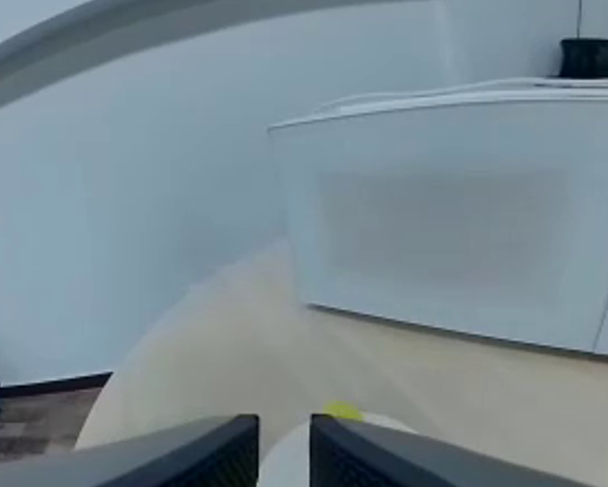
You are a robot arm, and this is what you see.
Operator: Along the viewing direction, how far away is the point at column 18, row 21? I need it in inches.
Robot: That's 28.7 inches.
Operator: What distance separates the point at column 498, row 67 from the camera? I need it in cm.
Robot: Roughly 103.6 centimeters.
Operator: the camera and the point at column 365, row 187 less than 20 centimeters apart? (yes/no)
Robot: No.
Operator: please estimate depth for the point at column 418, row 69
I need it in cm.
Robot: Depth: 110.5 centimeters.
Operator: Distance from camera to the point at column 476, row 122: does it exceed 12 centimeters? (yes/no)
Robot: Yes.
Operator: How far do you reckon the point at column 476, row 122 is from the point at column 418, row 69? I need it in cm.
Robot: ~103.1 centimeters
